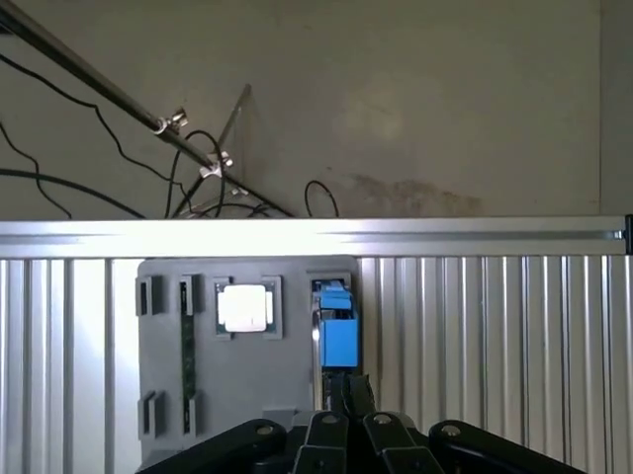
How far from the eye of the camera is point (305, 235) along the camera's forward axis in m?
0.374

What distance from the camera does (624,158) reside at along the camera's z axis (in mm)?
1150

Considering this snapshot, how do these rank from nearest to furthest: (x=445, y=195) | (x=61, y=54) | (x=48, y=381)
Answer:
1. (x=61, y=54)
2. (x=48, y=381)
3. (x=445, y=195)

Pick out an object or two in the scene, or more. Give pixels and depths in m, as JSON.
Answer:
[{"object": "disk", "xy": [338, 338], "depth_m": 0.213}, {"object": "green memory stick", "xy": [185, 355], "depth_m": 0.346}, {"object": "square silver CPU chip", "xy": [244, 308], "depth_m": 0.351}, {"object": "grey fixture tray", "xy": [286, 379], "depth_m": 0.364}]

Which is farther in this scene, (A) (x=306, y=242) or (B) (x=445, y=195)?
(B) (x=445, y=195)

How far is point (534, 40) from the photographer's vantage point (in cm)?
125.5

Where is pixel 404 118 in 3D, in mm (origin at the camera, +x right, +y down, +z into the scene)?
(282, -395, 1239)

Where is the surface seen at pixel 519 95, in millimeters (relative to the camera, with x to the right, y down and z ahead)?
(659, -473, 1245)

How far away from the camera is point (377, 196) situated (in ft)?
4.024

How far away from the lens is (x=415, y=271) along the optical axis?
0.375m

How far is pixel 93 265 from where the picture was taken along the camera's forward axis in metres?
0.373

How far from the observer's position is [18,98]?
4.132ft

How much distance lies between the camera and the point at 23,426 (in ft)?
1.210

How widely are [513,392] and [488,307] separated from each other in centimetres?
8.6

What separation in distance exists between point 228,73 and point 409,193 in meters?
0.692

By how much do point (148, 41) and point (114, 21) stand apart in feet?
0.450

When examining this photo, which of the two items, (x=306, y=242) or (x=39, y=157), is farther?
(x=39, y=157)

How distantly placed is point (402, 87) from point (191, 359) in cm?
114.2
